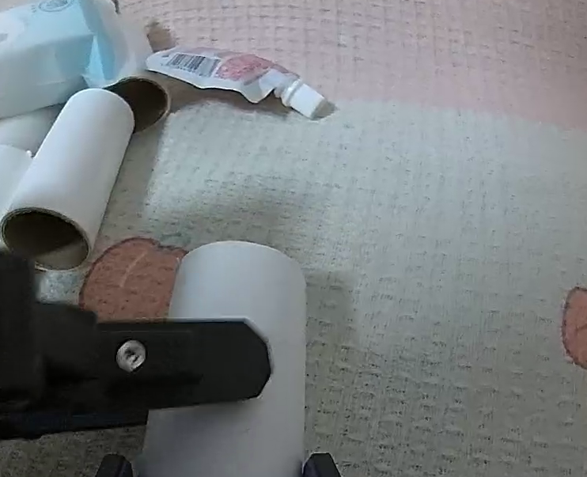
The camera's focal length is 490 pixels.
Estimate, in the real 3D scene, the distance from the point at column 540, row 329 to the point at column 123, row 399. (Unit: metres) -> 0.151 metres
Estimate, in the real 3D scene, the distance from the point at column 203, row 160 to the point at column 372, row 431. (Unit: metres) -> 0.165 metres
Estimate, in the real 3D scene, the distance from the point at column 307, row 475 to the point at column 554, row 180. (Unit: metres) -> 0.194 metres
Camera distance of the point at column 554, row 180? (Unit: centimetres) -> 21.9 centimetres
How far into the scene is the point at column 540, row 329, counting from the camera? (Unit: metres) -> 0.164 metres
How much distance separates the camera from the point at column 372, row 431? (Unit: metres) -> 0.145 metres
